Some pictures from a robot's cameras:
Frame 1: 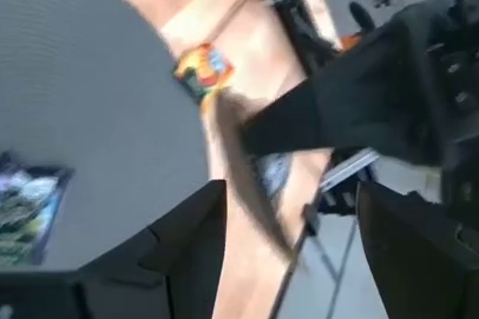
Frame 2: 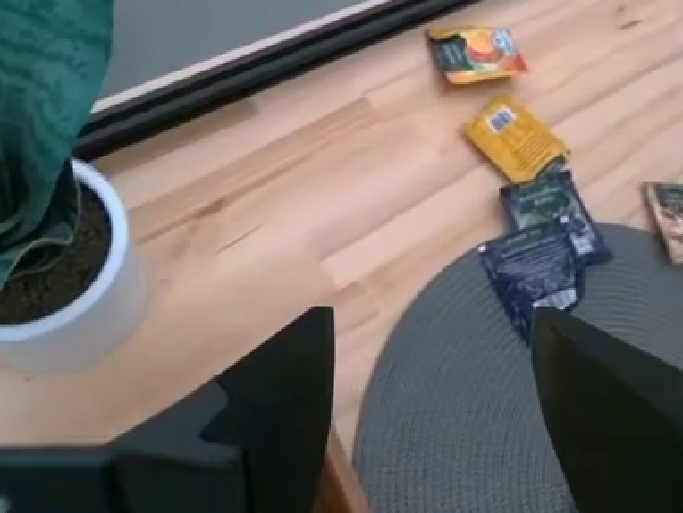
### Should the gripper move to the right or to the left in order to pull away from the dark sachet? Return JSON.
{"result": "left"}

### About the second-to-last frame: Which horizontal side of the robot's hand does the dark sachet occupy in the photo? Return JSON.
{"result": "left"}

